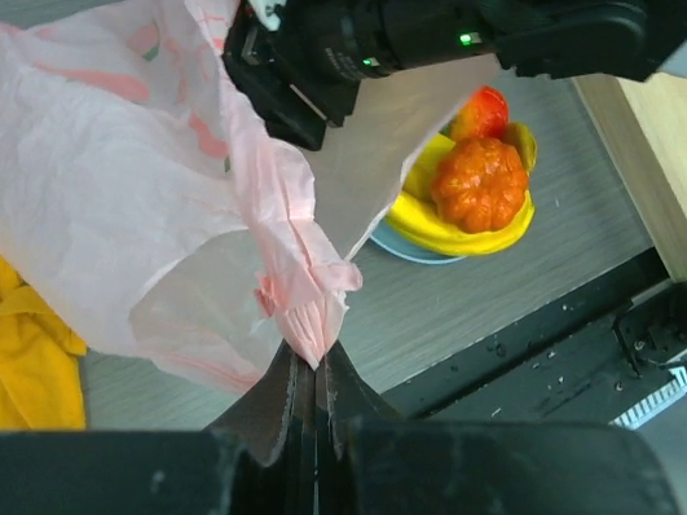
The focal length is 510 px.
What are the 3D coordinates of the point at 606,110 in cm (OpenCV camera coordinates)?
(30.7, -17.2, 60.9)

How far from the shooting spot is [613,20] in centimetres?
19.8

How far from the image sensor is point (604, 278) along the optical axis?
603 mm

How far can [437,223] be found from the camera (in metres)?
0.452

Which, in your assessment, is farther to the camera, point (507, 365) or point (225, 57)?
point (507, 365)

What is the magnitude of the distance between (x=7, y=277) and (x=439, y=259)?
374 millimetres

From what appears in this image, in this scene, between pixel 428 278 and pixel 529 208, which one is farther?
pixel 428 278

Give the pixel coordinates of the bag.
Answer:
(118, 185)

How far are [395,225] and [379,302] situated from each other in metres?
0.078

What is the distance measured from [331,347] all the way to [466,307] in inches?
16.84

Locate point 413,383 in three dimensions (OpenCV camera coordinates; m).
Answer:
(0.070, 0.127, 0.509)

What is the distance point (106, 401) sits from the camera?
16.03 inches

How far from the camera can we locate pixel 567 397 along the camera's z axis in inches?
21.59

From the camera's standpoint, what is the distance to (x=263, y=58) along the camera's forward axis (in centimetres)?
28.1

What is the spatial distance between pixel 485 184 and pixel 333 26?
19.5 centimetres

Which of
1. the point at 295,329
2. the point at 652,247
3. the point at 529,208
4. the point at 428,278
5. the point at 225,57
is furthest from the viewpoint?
the point at 652,247

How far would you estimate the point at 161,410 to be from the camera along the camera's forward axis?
41.9 centimetres

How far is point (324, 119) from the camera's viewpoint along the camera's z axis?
32.6 cm
